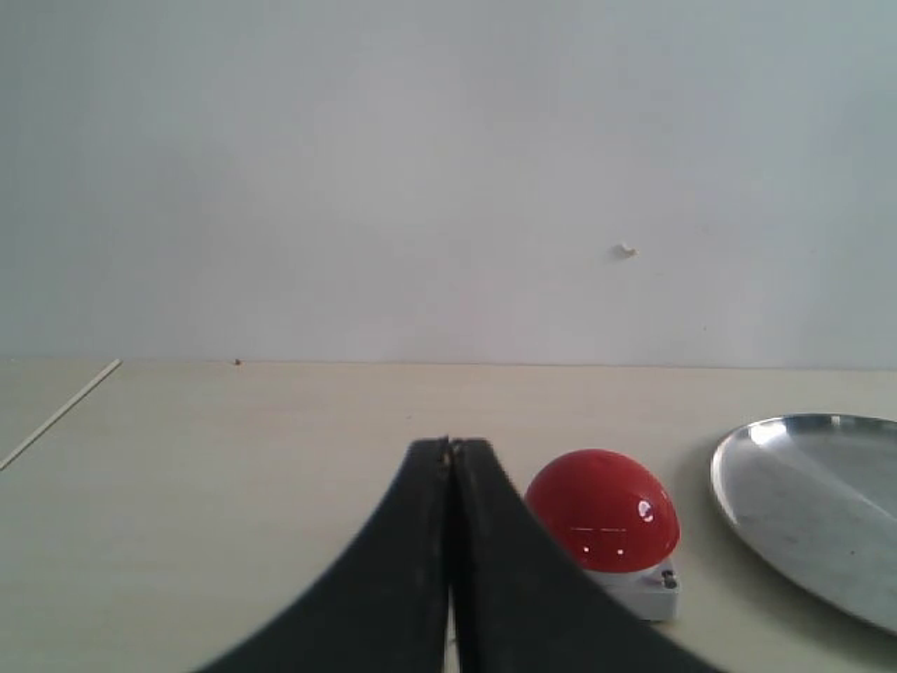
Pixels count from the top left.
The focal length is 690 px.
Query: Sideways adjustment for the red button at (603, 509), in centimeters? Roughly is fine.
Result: Right 9 centimeters.
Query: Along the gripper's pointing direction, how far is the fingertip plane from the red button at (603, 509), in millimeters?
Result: 229 millimeters.
